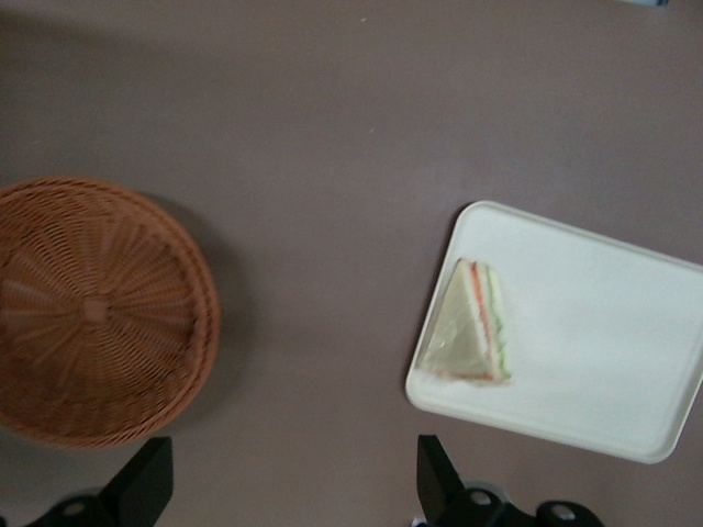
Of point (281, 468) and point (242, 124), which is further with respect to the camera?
point (281, 468)

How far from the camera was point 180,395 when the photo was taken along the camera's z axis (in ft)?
1.488

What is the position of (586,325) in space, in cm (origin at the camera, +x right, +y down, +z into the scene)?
(29.3, 7.2, 53.7)

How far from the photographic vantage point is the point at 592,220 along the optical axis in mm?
525

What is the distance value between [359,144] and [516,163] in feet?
0.624

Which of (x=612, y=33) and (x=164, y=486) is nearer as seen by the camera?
(x=164, y=486)

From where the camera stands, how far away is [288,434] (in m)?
0.523

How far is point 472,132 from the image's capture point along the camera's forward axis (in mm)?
502

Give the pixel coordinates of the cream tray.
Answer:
[615, 318]

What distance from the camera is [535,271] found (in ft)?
1.719

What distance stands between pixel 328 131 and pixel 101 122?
0.829 ft

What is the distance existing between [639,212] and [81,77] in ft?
2.212

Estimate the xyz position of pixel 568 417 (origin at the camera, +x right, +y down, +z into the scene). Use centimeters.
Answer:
(27.6, 19.2, 54.6)

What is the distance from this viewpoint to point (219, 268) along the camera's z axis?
49.6 centimetres

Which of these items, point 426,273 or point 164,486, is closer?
point 164,486

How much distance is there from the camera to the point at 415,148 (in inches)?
19.66

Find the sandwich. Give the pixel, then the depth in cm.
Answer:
(471, 342), 52.2 cm

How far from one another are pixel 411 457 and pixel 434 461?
0.457m

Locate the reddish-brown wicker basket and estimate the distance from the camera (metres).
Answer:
(93,313), 0.485 metres

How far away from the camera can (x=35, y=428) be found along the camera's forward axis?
455 mm
